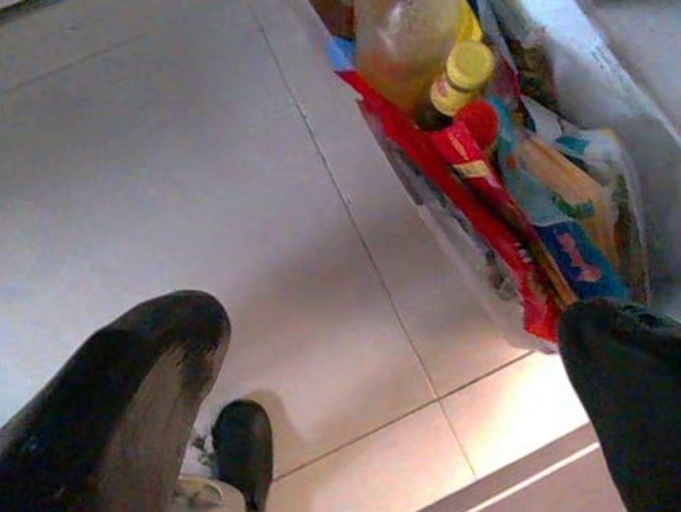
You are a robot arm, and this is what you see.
From where the picture was taken, pixel column 122, row 207 is about 0.670 m away.
The depth gap between pixel column 71, row 422 and the farther pixel column 144, row 237 is 0.607 m.
A straight line from pixel column 71, row 422 to pixel column 304, row 445 would be 0.630 m long.
Pixel column 304, row 445 sits 0.654 m from the camera.
